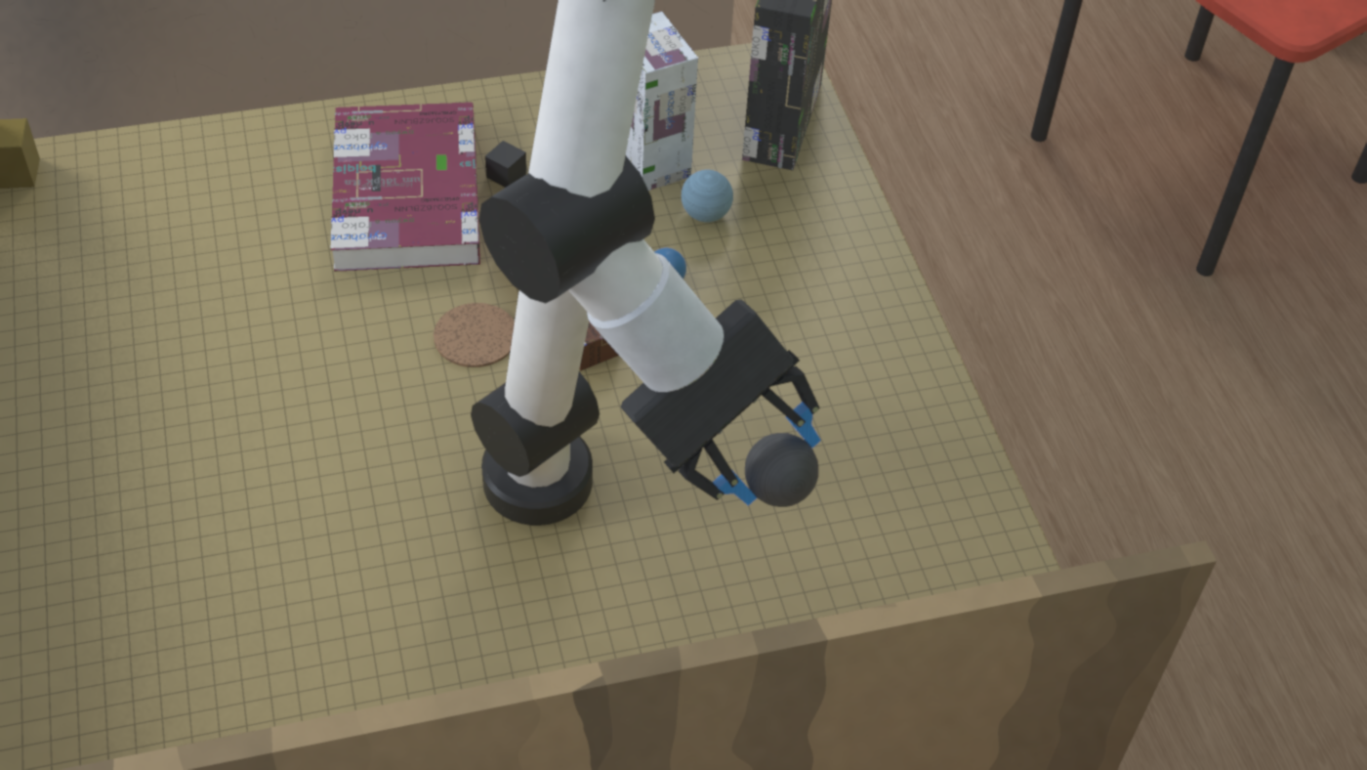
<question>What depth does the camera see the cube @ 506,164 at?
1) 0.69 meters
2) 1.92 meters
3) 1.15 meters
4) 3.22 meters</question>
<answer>2)</answer>
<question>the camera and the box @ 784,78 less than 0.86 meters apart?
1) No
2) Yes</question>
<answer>1)</answer>
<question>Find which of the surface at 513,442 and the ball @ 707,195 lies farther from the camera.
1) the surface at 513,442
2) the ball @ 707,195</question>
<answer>2)</answer>
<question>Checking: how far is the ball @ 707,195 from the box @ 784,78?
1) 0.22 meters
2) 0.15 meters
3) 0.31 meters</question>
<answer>2)</answer>
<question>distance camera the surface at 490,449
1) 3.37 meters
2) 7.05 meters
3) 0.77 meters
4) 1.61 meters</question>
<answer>4)</answer>
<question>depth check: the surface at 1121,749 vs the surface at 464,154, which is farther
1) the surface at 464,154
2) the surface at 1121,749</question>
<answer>1)</answer>
